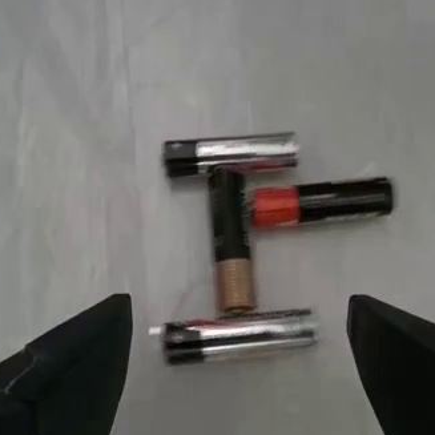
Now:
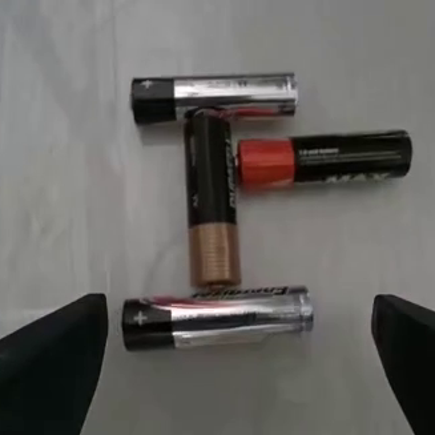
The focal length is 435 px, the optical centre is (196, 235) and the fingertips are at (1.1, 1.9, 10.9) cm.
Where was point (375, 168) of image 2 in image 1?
[365, 209]
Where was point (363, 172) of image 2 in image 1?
[355, 212]
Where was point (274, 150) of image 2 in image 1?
[281, 197]
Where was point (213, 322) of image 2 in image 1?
[235, 340]
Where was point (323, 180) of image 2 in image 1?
[323, 219]
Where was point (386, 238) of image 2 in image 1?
[377, 266]
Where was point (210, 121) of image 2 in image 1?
[229, 175]
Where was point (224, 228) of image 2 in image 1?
[242, 262]
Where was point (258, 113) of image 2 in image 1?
[267, 166]
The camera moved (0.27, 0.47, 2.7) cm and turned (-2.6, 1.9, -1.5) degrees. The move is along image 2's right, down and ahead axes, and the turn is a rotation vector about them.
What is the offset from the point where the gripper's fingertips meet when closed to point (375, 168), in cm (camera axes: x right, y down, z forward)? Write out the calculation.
Match in image 1: (365, 209)
Lens distortion: small
Without the rotation = (365, 209) rotated by (2.6, -1.9, 1.5) degrees = (350, 194)
Shift in y = 194 - 168 = 26 px
Pixels from centre = 194 - 235 = -41 px
Depth = (focal length * move down - pixels from centre * move ahead) / shift = (435 * 0.47 - (-41) * 2.7) / 26 = (204.45 - (-110.7)) / 26 = 315.15 / 26 = 12.1 cm
Right of the camera = (x - centre x) * depth / focal length = (375 - 196) * 12.1 / 435 = 5.0 cm
Down from the camera = (y - centre y) * depth / focal length = (168 - 235) * 12.1 / 435 = -1.9 cm
Offset = (right, down, depth) - fingertips = (5.0, -1.9, 12.1) - (1.1, 1.9, 10.9) = (3.9, -3.8, 1.2) cm
If I closed now, would that point be between the fingertips? no
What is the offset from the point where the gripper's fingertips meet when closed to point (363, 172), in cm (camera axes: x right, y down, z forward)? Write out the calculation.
Match in image 1: (355, 212)
Lens distortion: small
Without the rotation = (355, 212) rotated by (2.6, -1.9, 1.5) degrees = (340, 196)
Shift in y = 196 - 172 = 24 px
Pixels from centre = 196 - 235 = -39 px
Depth = (focal length * move down - pixels from centre * move ahead) / shift = (435 * 0.47 - (-39) * 2.7) / 24 = (204.45 - (-105.3)) / 24 = 309.75 / 24 = 12.9 cm
Right of the camera = (x - centre x) * depth / focal length = (363 - 196) * 12.9 / 435 = 5.0 cm
Down from the camera = (y - centre y) * depth / focal length = (172 - 235) * 12.9 / 435 = -1.9 cm
Offset = (right, down, depth) - fingertips = (5.0, -1.9, 12.9) - (1.1, 1.9, 10.9) = (3.9, -3.8, 2.0) cm
If I closed now, would that point be between the fingertips? no
